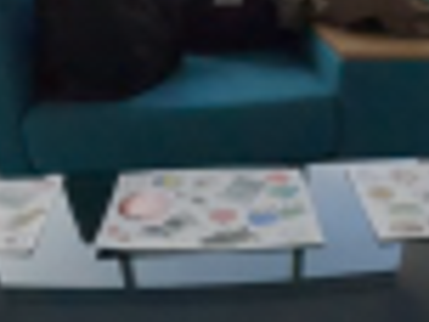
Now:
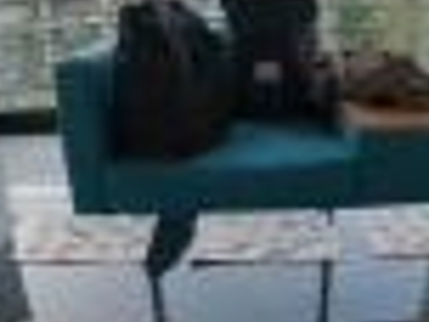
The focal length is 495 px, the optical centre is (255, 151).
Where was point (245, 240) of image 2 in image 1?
[181, 214]
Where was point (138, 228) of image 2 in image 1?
[38, 197]
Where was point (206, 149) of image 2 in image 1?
[149, 87]
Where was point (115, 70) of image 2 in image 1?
out of view
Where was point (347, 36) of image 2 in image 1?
out of view
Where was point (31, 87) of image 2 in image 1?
out of view
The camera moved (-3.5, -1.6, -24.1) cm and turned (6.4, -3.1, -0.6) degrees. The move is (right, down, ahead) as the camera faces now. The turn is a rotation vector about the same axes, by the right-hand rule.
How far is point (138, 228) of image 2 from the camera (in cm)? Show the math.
Same point in image 1: (38, 197)
Lens distortion: too large to triangulate
Depth by eye ≈ 76.5 cm
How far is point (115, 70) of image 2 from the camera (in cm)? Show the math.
Same point in image 1: out of view, so can't triangulate
Depth by eye ≈ 112.4 cm
